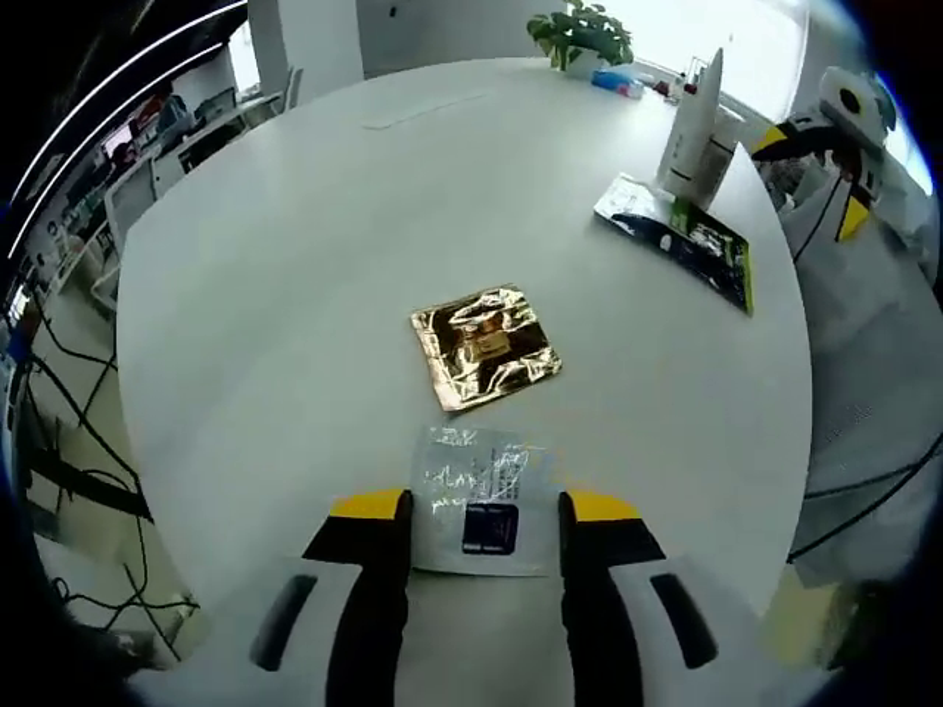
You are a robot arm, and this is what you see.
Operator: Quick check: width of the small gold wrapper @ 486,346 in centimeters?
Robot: 6
